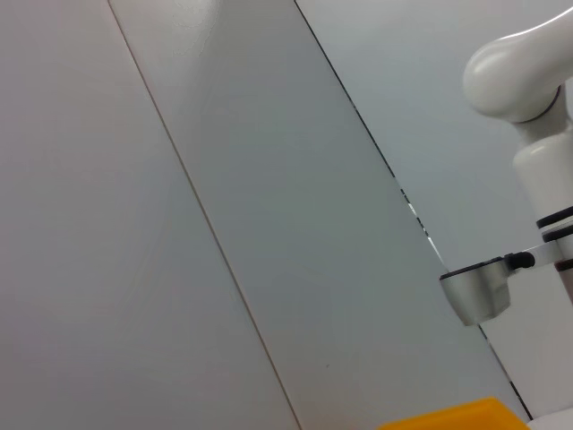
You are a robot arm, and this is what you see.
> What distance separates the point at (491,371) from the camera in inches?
34.1 inches.
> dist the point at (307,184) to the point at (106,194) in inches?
12.5 inches.
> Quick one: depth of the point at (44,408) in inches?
19.7 inches.
